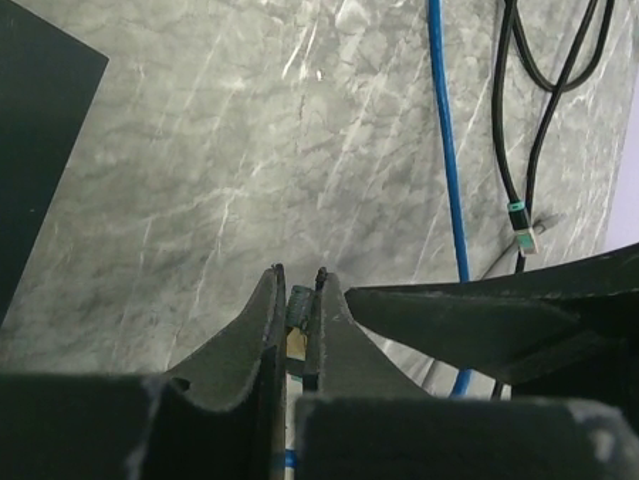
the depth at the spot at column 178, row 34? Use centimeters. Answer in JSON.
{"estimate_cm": 18.5}
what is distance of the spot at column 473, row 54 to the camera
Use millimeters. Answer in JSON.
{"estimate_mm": 342}
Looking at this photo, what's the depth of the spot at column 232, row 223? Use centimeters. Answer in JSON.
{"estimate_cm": 22.1}
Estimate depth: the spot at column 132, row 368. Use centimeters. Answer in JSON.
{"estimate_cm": 20.0}
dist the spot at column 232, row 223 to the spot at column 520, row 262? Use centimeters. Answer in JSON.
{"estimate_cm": 31.0}
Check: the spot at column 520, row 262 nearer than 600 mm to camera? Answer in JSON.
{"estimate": true}
